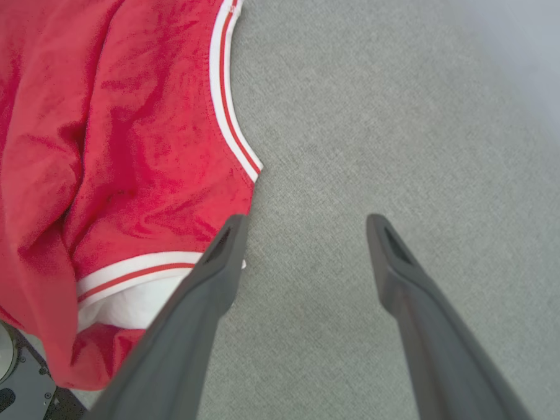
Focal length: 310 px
Taking depth into account, what's the distance between the garment at (94,147) and the spot at pixel (152,93), in millimeters? No need to be exact.
Answer:
58 millimetres.
Taking depth into account, what's the distance between the spot at pixel (175,118) and the spot at pixel (337,205), in millimeters? No need to be exact.
Answer:
144 millimetres.
Taking depth into account, what's the distance between the spot at pixel (215,161) and the spot at pixel (477,282), in millimeters? No need to be exact.
Answer:
256 millimetres.
Taking depth into account, what's the distance between the spot at pixel (551,6) and the spot at pixel (225,188), in millimeters? No need to be exact.
Answer:
497 millimetres.
For my depth test, please say which of the spot at pixel (152,93) and the spot at pixel (477,282) is the farther object.
Answer:
The spot at pixel (477,282).
Find the distance between the garment at (94,147) and the camera. Answer in millimeters. No need to be exact.
Answer:
200 millimetres.
depth of the spot at pixel (215,161)
Answer in millimeters. No need to be exact.
Answer:
232 millimetres.
Tell me the distance from the viewpoint to the spot at pixel (175,118). Answer in millimeters. No need to be exact.
Answer:
232 millimetres.
